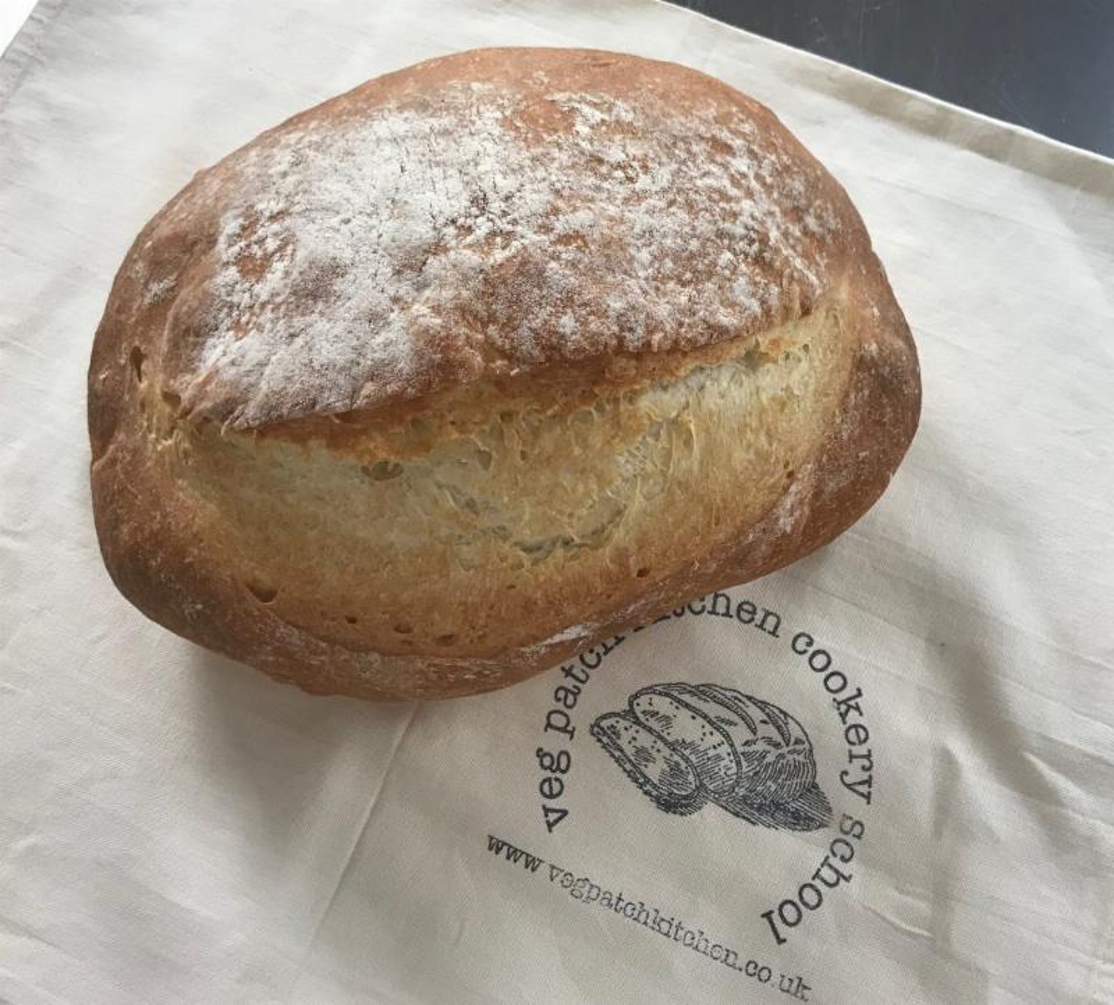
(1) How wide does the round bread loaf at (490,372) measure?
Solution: 23.5 cm
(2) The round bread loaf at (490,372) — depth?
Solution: 41.9 cm
